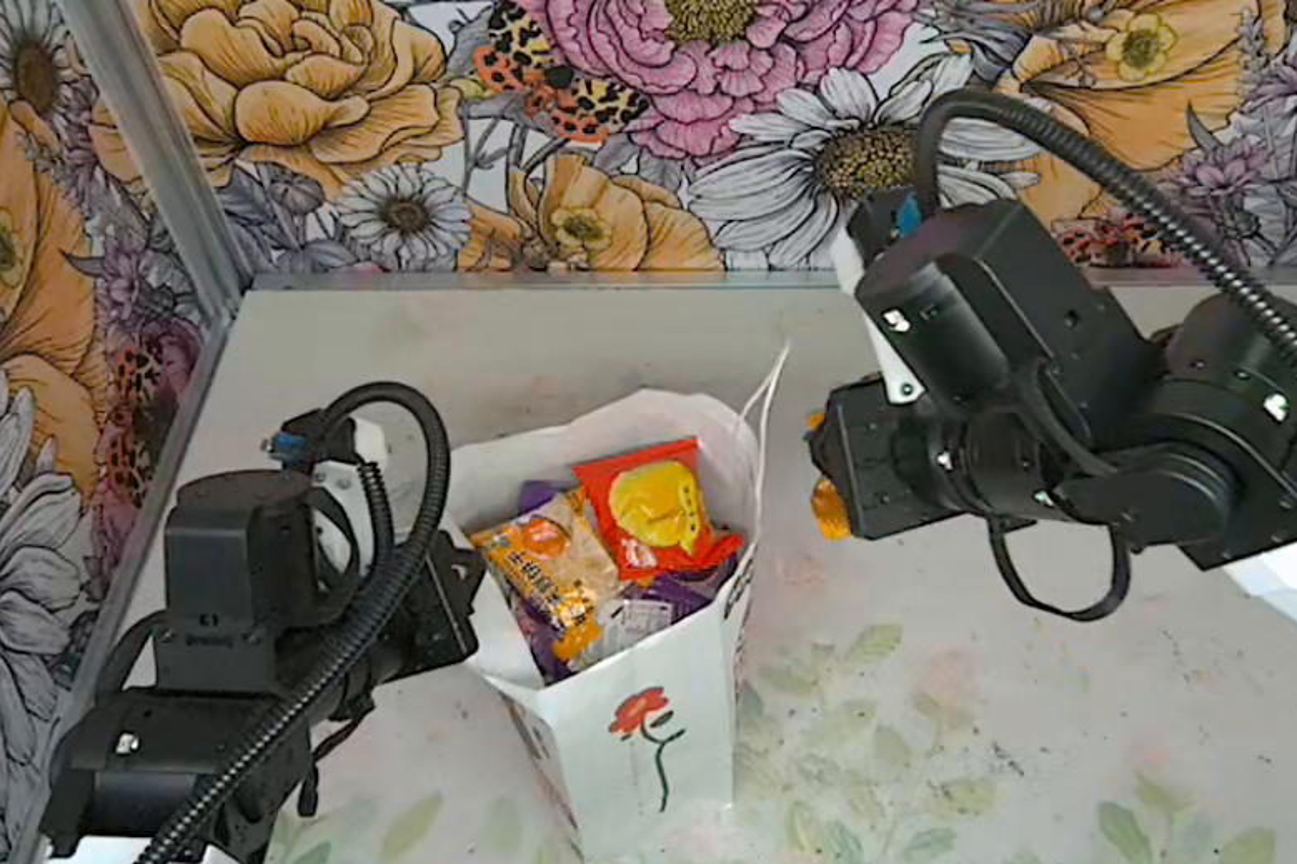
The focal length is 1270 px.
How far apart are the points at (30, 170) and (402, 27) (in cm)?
30.0
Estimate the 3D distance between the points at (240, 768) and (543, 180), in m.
0.791
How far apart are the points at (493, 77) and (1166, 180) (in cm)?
62.5
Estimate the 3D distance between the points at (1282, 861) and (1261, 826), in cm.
2.6
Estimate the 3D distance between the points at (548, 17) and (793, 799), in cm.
65.0
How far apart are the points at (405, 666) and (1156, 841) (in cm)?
53.8
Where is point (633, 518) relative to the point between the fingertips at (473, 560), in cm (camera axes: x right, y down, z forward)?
9.1, -2.2, 3.3
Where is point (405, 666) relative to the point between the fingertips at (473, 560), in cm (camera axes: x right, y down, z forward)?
-1.3, 4.3, -9.3
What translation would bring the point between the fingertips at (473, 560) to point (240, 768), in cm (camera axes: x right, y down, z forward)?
-1.6, 4.0, -28.6
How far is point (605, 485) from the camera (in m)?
0.787
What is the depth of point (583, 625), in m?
0.766
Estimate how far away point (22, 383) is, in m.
0.930
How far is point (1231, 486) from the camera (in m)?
0.395
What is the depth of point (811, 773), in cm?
91.4
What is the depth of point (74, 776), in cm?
48.7
